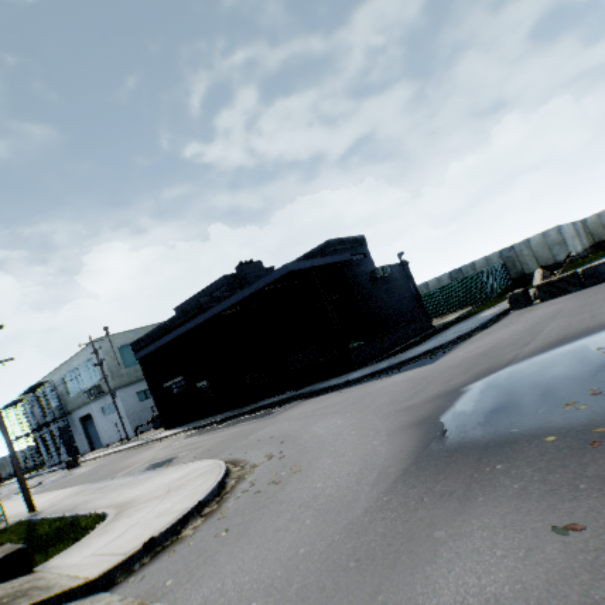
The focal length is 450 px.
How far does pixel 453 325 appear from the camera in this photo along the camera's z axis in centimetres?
2587

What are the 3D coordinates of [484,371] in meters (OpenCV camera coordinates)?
(4.50, 1.75, 11.21)

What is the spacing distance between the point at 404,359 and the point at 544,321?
5355mm

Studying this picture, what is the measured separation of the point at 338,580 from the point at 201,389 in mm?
26810

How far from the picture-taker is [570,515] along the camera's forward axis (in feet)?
12.8

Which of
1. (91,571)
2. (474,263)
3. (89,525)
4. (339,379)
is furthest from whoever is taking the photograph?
(474,263)

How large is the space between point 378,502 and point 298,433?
23.3 ft

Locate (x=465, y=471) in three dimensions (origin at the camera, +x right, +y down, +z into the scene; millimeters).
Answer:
(2072, 2171, 5685)

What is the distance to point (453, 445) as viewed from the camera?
22.3 feet

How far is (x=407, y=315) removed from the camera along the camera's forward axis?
29455 millimetres

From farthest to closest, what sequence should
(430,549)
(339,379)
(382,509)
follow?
1. (339,379)
2. (382,509)
3. (430,549)

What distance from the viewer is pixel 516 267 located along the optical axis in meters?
39.6

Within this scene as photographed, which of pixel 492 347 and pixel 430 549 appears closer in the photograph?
pixel 430 549

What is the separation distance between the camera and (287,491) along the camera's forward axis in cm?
776

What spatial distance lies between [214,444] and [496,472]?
543 inches

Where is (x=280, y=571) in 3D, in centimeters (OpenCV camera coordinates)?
(-25, 304, 493)

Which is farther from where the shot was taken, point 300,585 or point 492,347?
point 492,347

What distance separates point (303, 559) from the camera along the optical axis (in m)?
5.03

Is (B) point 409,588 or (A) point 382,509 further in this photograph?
(A) point 382,509

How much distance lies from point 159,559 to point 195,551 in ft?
2.60

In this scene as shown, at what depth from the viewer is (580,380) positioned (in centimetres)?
750

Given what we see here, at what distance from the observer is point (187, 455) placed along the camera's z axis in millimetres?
17159

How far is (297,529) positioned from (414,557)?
218 centimetres
